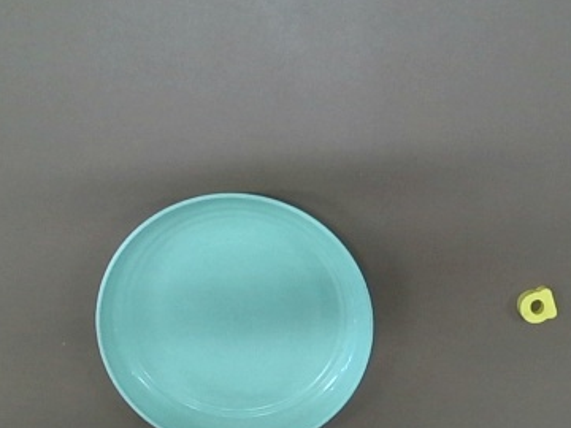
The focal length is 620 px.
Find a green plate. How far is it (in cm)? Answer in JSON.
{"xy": [235, 317], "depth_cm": 45.8}
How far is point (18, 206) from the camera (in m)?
0.445
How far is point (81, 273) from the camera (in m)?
0.456
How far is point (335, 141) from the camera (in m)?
0.430
